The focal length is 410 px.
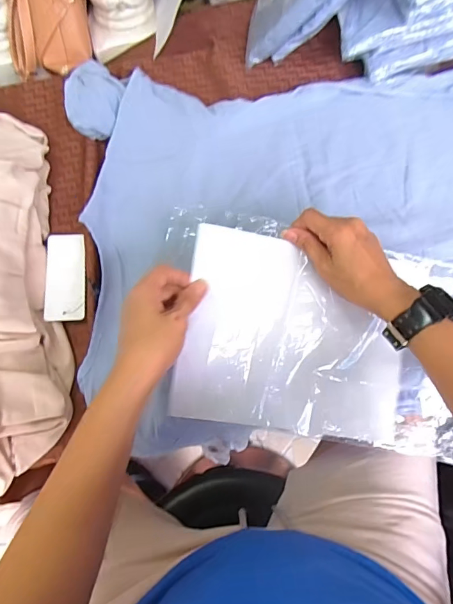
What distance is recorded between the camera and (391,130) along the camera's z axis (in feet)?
1.900

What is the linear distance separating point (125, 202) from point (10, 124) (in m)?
0.193

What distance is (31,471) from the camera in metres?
0.447

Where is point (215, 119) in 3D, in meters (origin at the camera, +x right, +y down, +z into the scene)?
(-0.016, -0.255, 0.577)

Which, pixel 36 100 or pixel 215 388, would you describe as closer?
pixel 215 388

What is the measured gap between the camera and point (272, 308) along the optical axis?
450mm

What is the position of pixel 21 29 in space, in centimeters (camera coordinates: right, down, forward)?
(-30.7, -40.7, 61.9)

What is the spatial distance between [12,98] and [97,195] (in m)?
0.240

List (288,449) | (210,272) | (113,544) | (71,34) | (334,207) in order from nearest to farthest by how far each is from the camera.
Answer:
(210,272) < (113,544) < (334,207) < (71,34) < (288,449)

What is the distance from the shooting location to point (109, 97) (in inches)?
22.15

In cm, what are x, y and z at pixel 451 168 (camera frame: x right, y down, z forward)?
(30.2, -17.9, 55.5)

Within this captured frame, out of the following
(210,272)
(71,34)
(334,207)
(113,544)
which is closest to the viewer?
(210,272)

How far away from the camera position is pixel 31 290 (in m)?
0.499

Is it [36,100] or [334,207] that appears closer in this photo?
[334,207]

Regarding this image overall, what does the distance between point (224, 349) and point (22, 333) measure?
22.2 centimetres

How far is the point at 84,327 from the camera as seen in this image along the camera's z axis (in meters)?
0.505

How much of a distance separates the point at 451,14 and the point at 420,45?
4.9 cm

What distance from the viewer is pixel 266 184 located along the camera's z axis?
22.22 inches

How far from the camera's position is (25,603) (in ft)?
0.965

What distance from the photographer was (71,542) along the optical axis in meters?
0.318

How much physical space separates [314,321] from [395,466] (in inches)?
8.79

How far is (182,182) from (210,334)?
0.241 m

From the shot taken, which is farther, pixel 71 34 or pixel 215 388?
pixel 71 34
